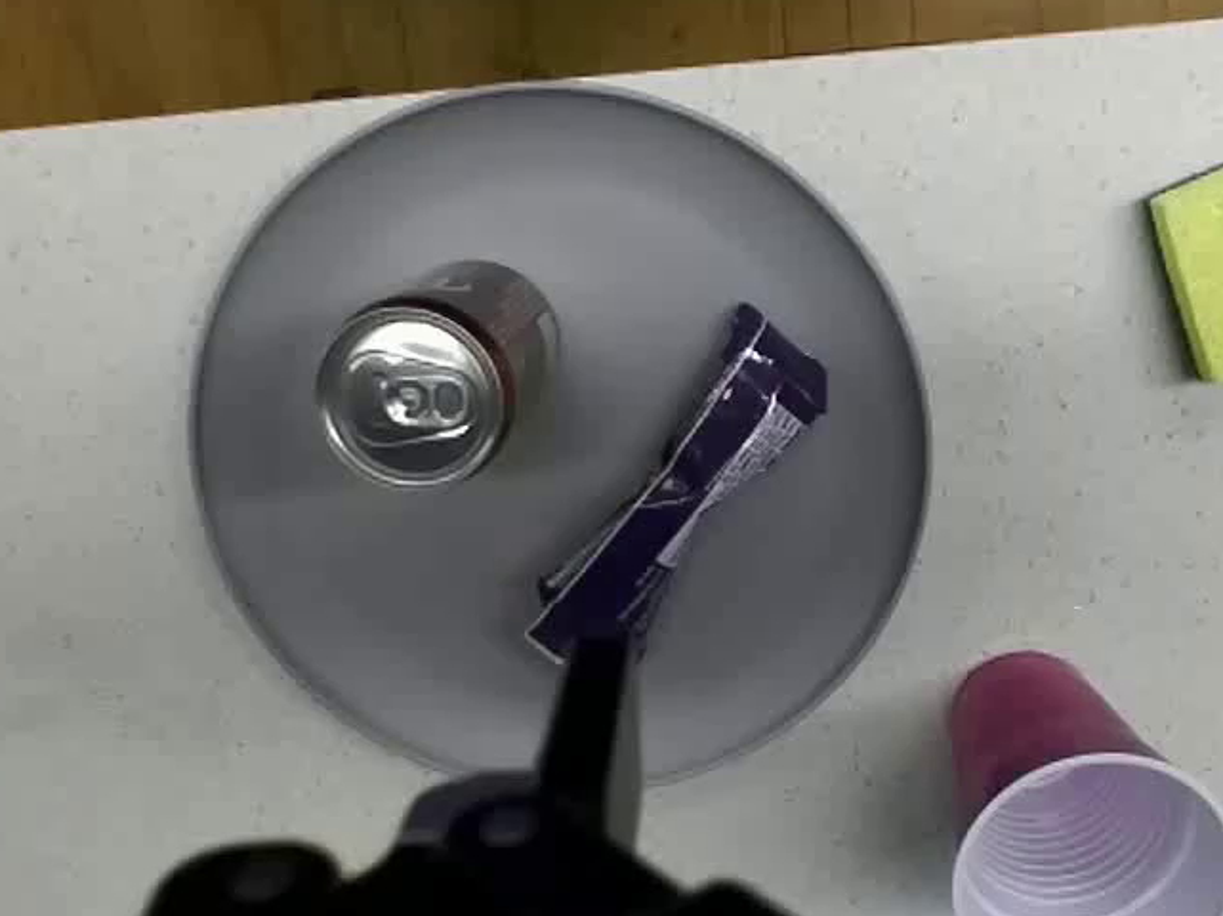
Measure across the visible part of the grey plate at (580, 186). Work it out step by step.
Real span ~ 26.3 cm
Edges: (193, 413), (929, 447)
Apparent span = sqrt((929 - 193)**2 + (447 - 413)**2) = 737 px
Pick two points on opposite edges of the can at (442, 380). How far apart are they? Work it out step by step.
Real span ~ 5.4 cm
Edges: (395, 294), (487, 461)
Apparent span = sqrt((487 - 395)**2 + (461 - 294)**2) = 191 px
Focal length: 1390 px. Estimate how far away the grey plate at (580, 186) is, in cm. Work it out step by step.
Distance from the camera = focal length * real span / apparent span = 1390 * 26.3 / 737 = 49.6 cm
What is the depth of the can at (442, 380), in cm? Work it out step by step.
Distance from the camera = focal length * real span / apparent span = 1390 * 5.4 / 191 = 39.3 cm
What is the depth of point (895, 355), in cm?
49.4
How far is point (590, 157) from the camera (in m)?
0.476
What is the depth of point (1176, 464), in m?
0.520
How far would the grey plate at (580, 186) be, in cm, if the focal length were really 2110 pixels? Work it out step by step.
Distance from the camera = focal length * real span / apparent span = 2110 * 26.3 / 737 = 75.3 cm
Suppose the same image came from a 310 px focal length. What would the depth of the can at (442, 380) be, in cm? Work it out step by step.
Distance from the camera = focal length * real span / apparent span = 310 * 5.4 / 191 = 8.8 cm
